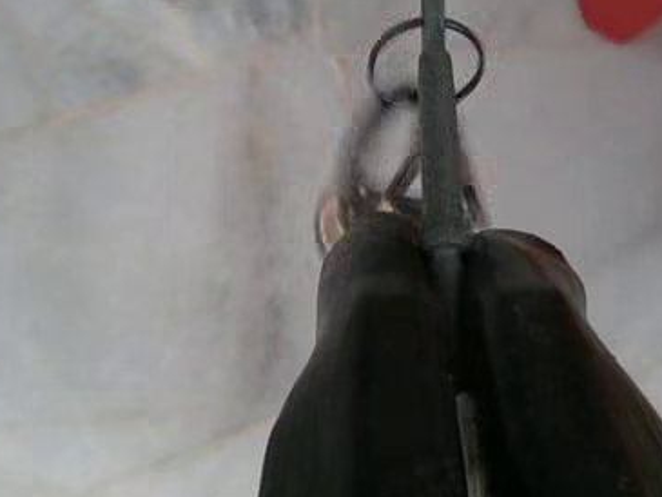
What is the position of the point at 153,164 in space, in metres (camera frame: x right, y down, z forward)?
(-0.158, -0.076, 0.664)

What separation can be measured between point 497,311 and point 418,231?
0.03m

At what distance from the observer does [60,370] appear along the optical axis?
65.3cm

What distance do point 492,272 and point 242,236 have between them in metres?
0.59

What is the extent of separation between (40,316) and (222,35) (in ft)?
0.97

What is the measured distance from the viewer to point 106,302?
2.154ft

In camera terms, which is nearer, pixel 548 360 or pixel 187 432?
pixel 548 360

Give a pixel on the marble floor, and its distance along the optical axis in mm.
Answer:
(35, 233), 663 mm

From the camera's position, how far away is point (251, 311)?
653 mm

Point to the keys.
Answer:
(425, 95)

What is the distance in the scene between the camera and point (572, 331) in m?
0.07

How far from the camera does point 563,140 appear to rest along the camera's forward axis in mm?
656

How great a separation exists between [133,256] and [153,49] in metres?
0.19

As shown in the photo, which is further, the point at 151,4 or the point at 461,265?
the point at 151,4

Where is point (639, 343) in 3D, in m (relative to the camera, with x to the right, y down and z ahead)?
(0.278, 0.086, 0.642)

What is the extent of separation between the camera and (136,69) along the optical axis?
2.200 feet

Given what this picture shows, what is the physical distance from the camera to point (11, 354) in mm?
655

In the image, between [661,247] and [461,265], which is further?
[661,247]

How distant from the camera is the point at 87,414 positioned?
2.129 feet
